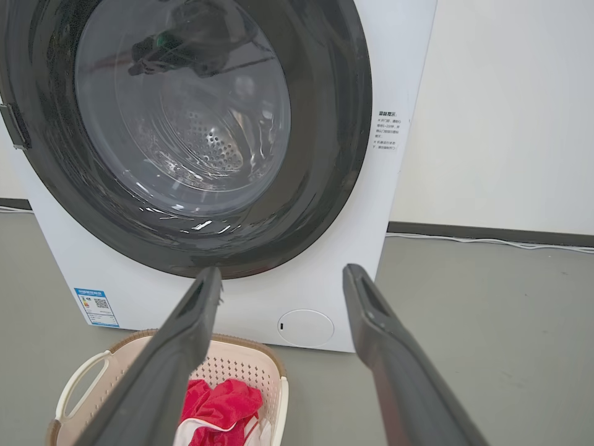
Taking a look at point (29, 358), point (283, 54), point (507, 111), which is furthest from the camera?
point (507, 111)

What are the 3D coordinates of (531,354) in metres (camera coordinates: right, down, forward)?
(0.511, 0.285, 0.677)

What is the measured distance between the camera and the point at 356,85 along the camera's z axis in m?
0.331

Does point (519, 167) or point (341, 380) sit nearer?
point (341, 380)

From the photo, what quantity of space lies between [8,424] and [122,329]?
247 mm

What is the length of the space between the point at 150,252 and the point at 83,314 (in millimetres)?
310

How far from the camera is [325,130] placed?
0.362m

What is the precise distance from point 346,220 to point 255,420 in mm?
339

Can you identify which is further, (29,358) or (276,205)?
(29,358)

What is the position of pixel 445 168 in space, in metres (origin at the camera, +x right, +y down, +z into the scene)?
(0.405, -0.149, 0.858)

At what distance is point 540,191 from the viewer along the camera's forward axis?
0.868 m

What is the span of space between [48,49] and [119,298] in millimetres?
448

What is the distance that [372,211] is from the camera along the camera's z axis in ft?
1.498

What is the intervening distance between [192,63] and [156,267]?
325 mm

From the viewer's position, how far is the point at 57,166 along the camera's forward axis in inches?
16.62

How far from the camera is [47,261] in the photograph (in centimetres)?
84.9

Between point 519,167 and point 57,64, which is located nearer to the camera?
point 57,64

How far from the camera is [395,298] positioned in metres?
0.797

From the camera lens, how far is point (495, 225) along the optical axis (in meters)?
0.939

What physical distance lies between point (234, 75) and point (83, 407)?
500mm

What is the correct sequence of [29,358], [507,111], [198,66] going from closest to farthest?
[198,66] < [29,358] < [507,111]

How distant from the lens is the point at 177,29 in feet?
1.214

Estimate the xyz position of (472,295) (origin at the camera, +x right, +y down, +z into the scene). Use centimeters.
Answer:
(46.2, 19.3, 82.7)
